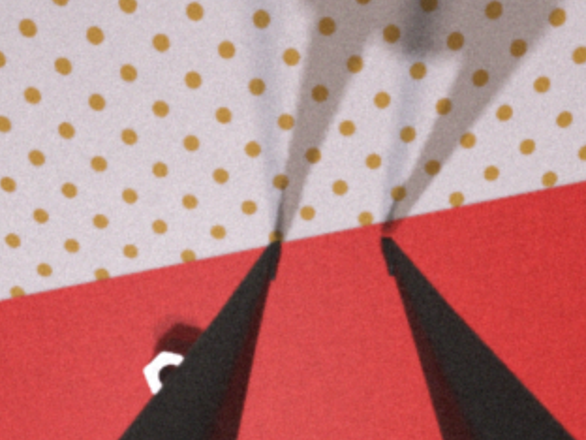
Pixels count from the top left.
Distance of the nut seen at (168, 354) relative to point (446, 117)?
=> 0.136 m
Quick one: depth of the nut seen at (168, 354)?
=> 0.177 m
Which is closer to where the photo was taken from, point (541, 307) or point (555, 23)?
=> Point (555, 23)
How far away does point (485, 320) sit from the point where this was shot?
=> 0.178 m
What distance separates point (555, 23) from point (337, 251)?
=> 0.109 m
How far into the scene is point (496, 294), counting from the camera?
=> 0.174 m
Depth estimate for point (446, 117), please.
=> 0.154 m
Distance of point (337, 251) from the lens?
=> 0.171 m
